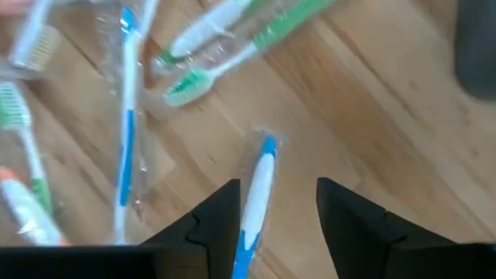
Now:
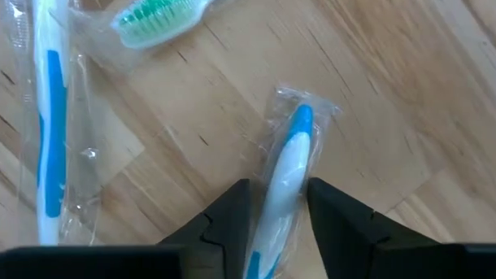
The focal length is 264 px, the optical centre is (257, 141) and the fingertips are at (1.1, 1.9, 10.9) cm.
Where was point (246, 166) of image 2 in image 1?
[236, 174]
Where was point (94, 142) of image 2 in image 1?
[147, 161]
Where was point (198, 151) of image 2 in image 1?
[208, 166]
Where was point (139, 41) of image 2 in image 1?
[176, 103]
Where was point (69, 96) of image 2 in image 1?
[136, 134]
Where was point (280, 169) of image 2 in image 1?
[256, 176]
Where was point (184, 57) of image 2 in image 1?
[201, 109]
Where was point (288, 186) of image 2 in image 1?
[261, 186]
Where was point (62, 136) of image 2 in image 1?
[130, 158]
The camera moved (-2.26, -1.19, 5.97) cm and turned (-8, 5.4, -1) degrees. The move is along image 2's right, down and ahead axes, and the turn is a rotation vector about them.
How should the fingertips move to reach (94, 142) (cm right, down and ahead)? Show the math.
Same point in image 1: (147, 161)
Lens distortion: small
With the camera's turn undone = (147, 161) rotated by (8, -5.4, 1) degrees = (117, 122)
Shift in x = 117 − 94 = 23 px
Pixels from centre = 117 − 257 = -140 px
Depth = (focal length × move right − pixels from centre × move ahead) / shift = (264 × (-2.26) − (-140) × 5.97) / 23 = (-596.64 − (-835.8)) / 23 = 239.16 / 23 = 10.4 cm
Right of the camera = (x − centre x) × depth / focal length = (94 − 257) × 10.4 / 264 = -6.4 cm
Down from the camera = (y − centre y) × depth / focal length = (142 − 141) × 10.4 / 264 = 0.0 cm
Offset = (right, down, depth) − fingertips = (-6.4, 0.0, 10.4) − (1.1, 1.9, 10.9) = (-7.5, -1.9, -0.5) cm
If I closed now, would that point be between the fingertips? no
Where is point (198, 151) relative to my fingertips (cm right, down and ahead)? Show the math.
Same point in image 1: (208, 166)
Lens distortion: small
With the camera's turn undone = (208, 166) rotated by (8, -5.4, 1) degrees = (182, 128)
Shift in y = 128 − 151 = -23 px
Pixels from centre = 128 − 141 = -13 px
Depth = (focal length × move down − pixels from centre × move ahead) / shift = (264 × (-1.19) − (-13) × 5.97) / (-23) = (-314.16 − (-77.61)) / (-23) = -236.55 / (-23) = 10.3 cm
Right of the camera = (x − centre x) × depth / focal length = (198 − 257) × 10.3 / 264 = -2.3 cm
Down from the camera = (y − centre y) × depth / focal length = (151 − 141) × 10.3 / 264 = 0.4 cm
Offset = (right, down, depth) − fingertips = (-2.3, 0.4, 10.3) − (1.1, 1.9, 10.9) = (-3.4, -1.5, -0.6) cm
If I closed now, would that point be between the fingertips? maybe
